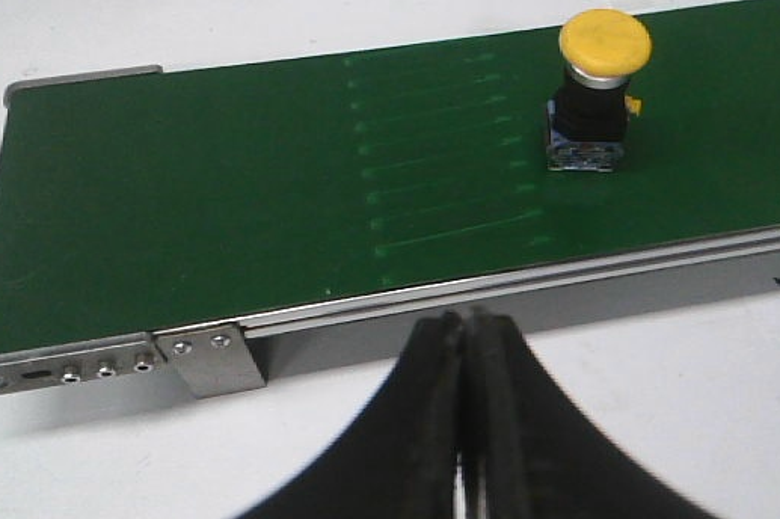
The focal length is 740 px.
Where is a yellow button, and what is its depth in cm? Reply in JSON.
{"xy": [604, 41], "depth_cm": 29.9}
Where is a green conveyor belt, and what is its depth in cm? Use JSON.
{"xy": [165, 199], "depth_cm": 34.5}
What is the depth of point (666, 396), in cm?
36.9
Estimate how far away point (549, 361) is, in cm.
38.0
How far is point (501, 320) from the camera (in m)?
0.112
